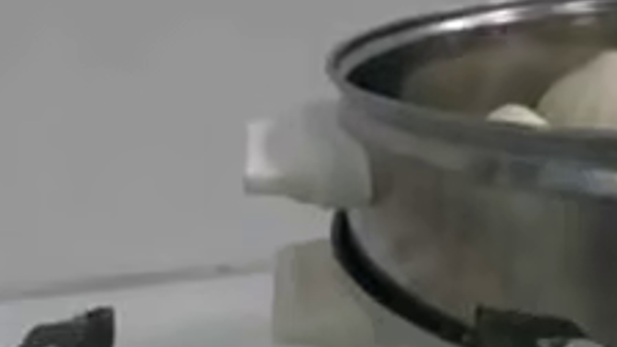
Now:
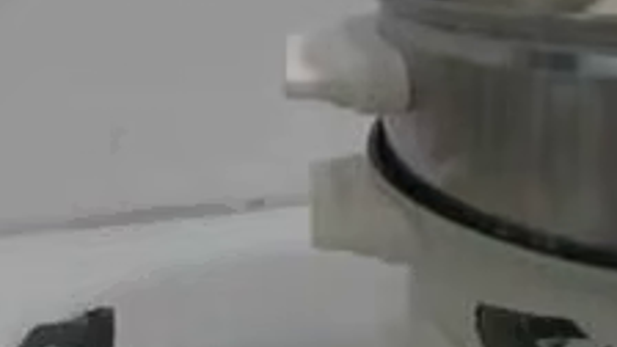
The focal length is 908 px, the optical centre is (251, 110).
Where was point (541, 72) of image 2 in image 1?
[502, 179]
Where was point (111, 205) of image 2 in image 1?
[73, 271]
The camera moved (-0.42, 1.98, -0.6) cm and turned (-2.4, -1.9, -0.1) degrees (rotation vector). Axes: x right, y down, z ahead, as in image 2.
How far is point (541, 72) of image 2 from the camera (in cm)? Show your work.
Match in image 1: (502, 179)
Lens distortion: small
Without the rotation = (502, 179) rotated by (2.4, 1.9, 0.1) degrees = (534, 142)
Shift in y = 142 - 72 = 70 px
Pixels from centre = 142 - 110 = 32 px
Depth = (focal length · move down - pixels from centre · move ahead) / shift = (908 · 1.98 - 32 · (-0.6)) / 70 = (1797.84 - (-19.2)) / 70 = 1817.04 / 70 = 26.0 cm
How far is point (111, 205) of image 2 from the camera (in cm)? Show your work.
Match in image 1: (73, 271)
Lens distortion: small
Without the rotation = (73, 271) rotated by (2.4, 1.9, 0.1) degrees = (105, 231)
Shift in y = 231 - 205 = 26 px
Pixels from centre = 231 - 110 = 121 px
Depth = (focal length · move down - pixels from centre · move ahead) / shift = (908 · 1.98 - 121 · (-0.6)) / 26 = (1797.84 - (-72.6)) / 26 = 1870.44 / 26 = 71.9 cm
